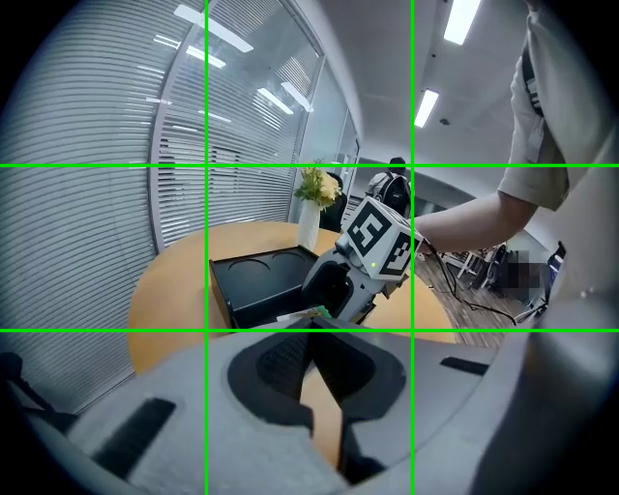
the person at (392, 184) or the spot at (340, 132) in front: the person at (392, 184)
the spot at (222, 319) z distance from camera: 23.3 cm
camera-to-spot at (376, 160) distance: 320.3 cm
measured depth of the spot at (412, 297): 41.4 cm
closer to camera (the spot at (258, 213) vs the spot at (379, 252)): the spot at (379, 252)
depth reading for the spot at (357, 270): 19.5 cm
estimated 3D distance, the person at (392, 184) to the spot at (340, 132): 128.9 cm
